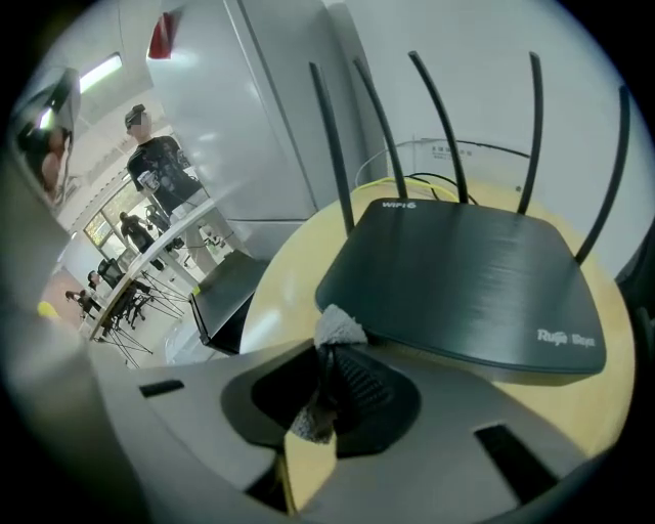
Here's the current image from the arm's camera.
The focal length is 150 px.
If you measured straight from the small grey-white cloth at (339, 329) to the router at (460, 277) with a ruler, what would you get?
A straight line from the small grey-white cloth at (339, 329) to the router at (460, 277) would be 9.4 centimetres long.
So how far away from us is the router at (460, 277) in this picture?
From the look of it, the router at (460, 277) is 9.2 centimetres from the camera.
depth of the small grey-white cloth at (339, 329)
Looking through the camera, the small grey-white cloth at (339, 329) is about 9.7 centimetres away.
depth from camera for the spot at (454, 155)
The spot at (454, 155) has a depth from the camera of 12.7 centimetres.
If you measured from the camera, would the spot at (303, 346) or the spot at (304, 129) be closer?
Depth-wise, of the spot at (303, 346) and the spot at (304, 129), the nearer is the spot at (303, 346).
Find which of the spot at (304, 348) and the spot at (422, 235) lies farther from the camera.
Of the spot at (304, 348) and the spot at (422, 235), the camera is farther from the spot at (422, 235).
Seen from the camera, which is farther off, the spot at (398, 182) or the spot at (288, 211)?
Checking the spot at (398, 182) against the spot at (288, 211), the farther from the camera turns out to be the spot at (288, 211).
